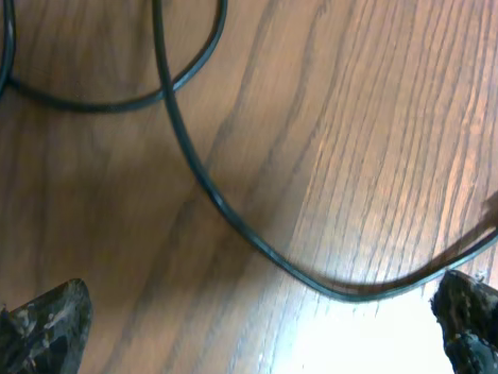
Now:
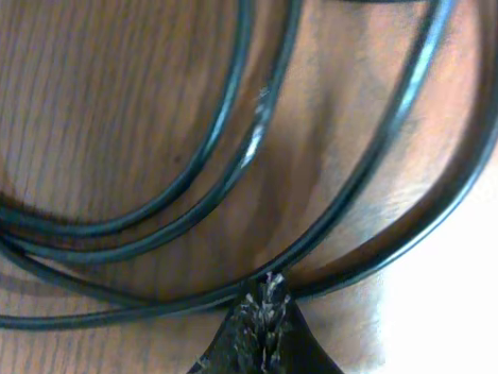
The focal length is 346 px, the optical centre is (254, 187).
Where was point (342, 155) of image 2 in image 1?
[120, 60]
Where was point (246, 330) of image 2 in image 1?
on the gripper
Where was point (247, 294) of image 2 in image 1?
on the gripper
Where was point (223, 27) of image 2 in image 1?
out of view
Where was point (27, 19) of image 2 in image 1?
out of view
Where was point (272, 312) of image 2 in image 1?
on the gripper
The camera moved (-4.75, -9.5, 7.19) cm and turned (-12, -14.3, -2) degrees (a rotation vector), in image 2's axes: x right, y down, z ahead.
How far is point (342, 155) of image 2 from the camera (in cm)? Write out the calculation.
Same point in image 1: (120, 60)
Lens distortion: small
With the camera's turn undone = (120, 60) rotated by (12, 14.3, 2) degrees = (210, -22)
Parallax in y = -22 - 155 = -177 px
Pixels from centre = -22 - 187 = -209 px
Depth = (focal length * move down - pixels from centre * move ahead) / parallax = (346 * (-9.5) - (-209) * 7.19) / (-177) = (-3287 - (-1502.71)) / (-177) = -1784.29 / (-177) = 10.1 cm
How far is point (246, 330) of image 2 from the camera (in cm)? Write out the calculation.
Same point in image 1: it moves with the camera, so can't triangulate
Estimated depth: about 6.7 cm
